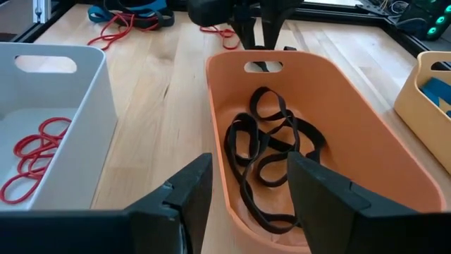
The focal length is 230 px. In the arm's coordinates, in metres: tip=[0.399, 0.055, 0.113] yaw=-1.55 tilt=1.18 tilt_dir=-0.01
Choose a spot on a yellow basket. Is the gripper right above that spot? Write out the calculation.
Yellow basket: pixel (428, 122)
Where the gripper would land: (236, 209)
Error right in the picture ~ 0.244 m
Error up in the picture ~ 0.140 m
Picture right, in the arm's axes = (cos(yaw), sin(yaw)) = (cos(-1.55), sin(-1.55)) = (0.021, -1.000)
Picture up, in the arm's axes = (-sin(yaw), cos(yaw)) = (1.000, 0.021)
Move = error right * picture right + error up * picture up = 0.244 * (0.021, -1.000) + 0.140 * (1.000, 0.021) = (0.145, -0.241) m
New position = tip + move = (0.399, 0.055) + (0.145, -0.241) = (0.544, -0.186) m
Length of the move = sqrt(0.145**2 + (-0.241)**2) = 0.281 m
Lined up (within 0.02 m)? 0.281 >= 0.02, so no
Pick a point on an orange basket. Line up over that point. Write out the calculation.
Orange basket: pixel (363, 152)
Where the gripper would land: (236, 209)
Error right in the picture ~ 0.123 m
Error up in the picture ~ 0.070 m
Picture right, in the arm's axes = (cos(yaw), sin(yaw)) = (cos(-1.55), sin(-1.55)) = (0.021, -1.000)
Picture up, in the arm's axes = (-sin(yaw), cos(yaw)) = (1.000, 0.021)
Move = error right * picture right + error up * picture up = 0.123 * (0.021, -1.000) + 0.070 * (1.000, 0.021) = (0.073, -0.122) m
New position = tip + move = (0.399, 0.055) + (0.073, -0.122) = (0.472, -0.067) m
Length of the move = sqrt(0.073**2 + (-0.122)**2) = 0.142 m
Lined up to begin with (within 0.02 m)? 0.142 >= 0.02, so no
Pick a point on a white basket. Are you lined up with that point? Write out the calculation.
White basket: pixel (41, 96)
Where the gripper would land: (236, 209)
Error right in the picture ~ -0.215 m
Error up in the picture ~ 0.146 m
Picture right, in the arm's axes = (cos(yaw), sin(yaw)) = (cos(-1.55), sin(-1.55)) = (0.021, -1.000)
Picture up, in the arm's axes = (-sin(yaw), cos(yaw)) = (1.000, 0.021)
Move = error right * picture right + error up * picture up = -0.215 * (0.021, -1.000) + 0.146 * (1.000, 0.021) = (0.141, 0.218) m
New position = tip + move = (0.399, 0.055) + (0.141, 0.218) = (0.540, 0.273) m
Length of the move = sqrt(0.141**2 + 0.218**2) = 0.260 m
Lined up (within 0.02 m)? 0.260 >= 0.02, so no
